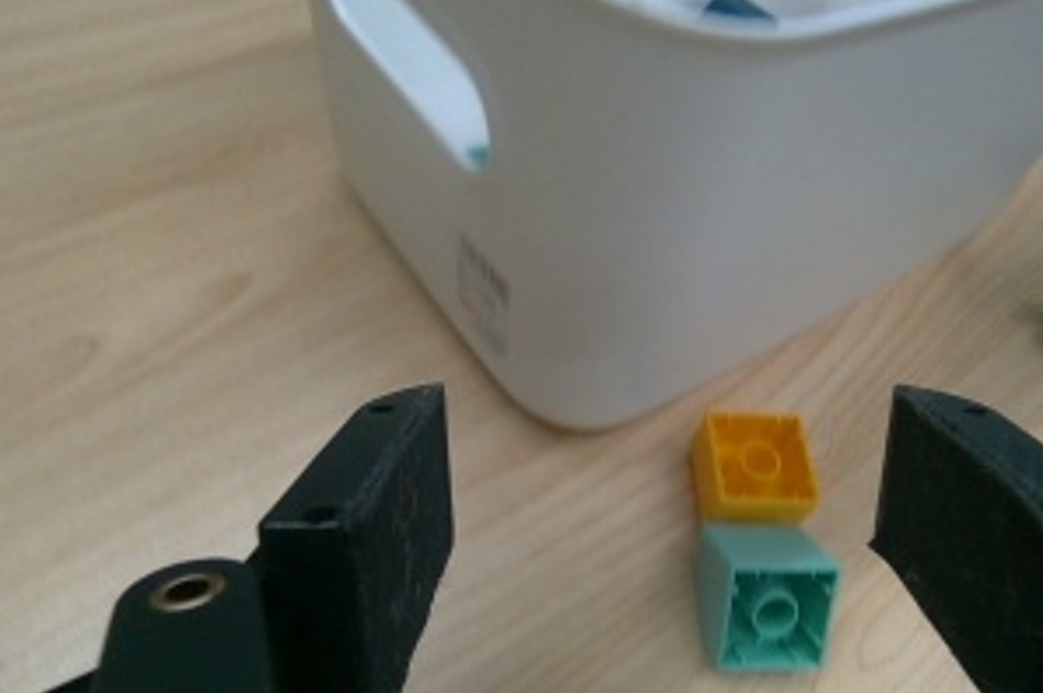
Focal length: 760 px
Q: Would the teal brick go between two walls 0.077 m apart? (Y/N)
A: Y
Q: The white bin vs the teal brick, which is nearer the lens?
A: The white bin
